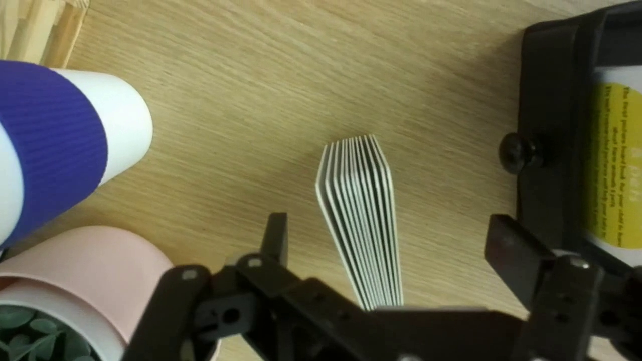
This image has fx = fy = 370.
Please tell me the depth of the knob at 516,153 as seen from the camera. A rough figure will do.
=> 203 mm.
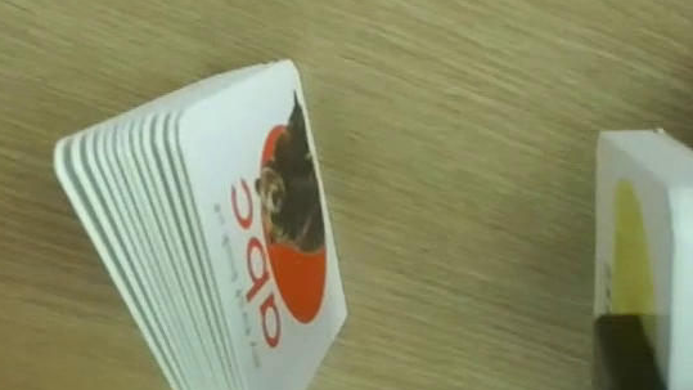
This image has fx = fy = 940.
Please tell me the depth of the small white book at 265,252 as seen from the camera. A rough figure will do.
=> 258 mm.
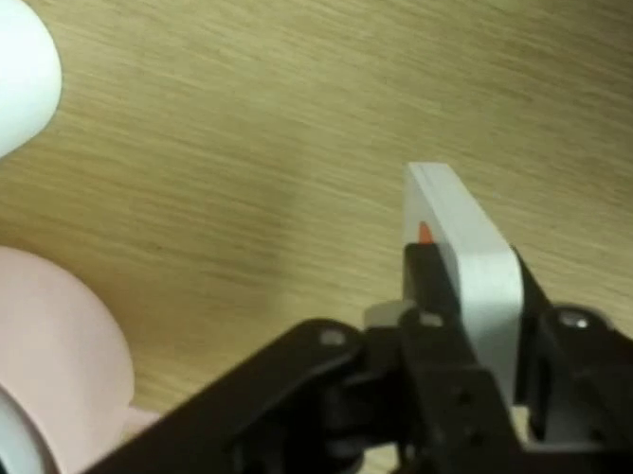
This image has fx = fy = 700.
Please tell me the depth of the pink mug at 52,329 as seen from the camera. A rough figure will do.
=> 262 mm.
